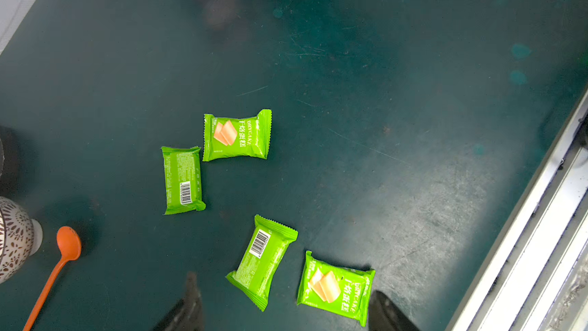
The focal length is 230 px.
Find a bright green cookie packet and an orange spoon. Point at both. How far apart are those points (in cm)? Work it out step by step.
Bright green cookie packet: at (181, 159), depth ≈ 27.9 cm
Orange spoon: at (68, 240), depth ≈ 28.8 cm
Offset in the image plane ≈ 17.6 cm
Depth offset = 28.8 - 27.9 = 0.9 cm
Distance = √(offset in the image plane² + depth offset²) = √(17.6² + 0.9²) = 17.6 cm
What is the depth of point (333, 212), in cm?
25.7
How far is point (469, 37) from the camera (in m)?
0.256
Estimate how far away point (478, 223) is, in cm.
23.4
